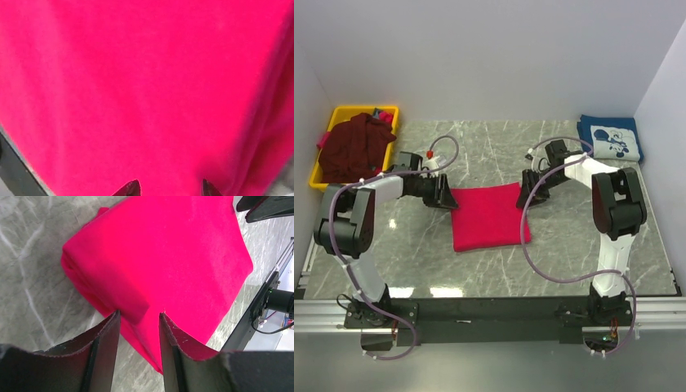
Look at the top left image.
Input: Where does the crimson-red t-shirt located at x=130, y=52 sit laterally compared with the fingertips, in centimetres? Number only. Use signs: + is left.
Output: 1.8
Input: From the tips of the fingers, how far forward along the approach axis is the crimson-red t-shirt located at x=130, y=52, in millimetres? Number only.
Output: 49
